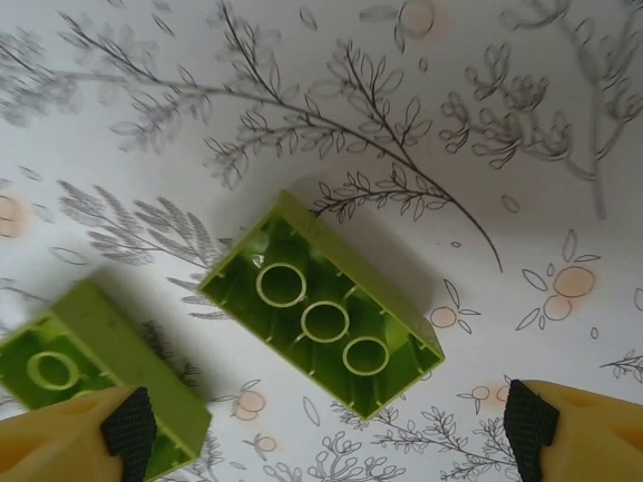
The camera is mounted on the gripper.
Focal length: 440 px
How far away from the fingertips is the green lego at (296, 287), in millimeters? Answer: 35 millimeters
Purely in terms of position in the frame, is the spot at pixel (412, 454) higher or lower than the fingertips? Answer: lower
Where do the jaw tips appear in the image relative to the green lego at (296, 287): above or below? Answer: below
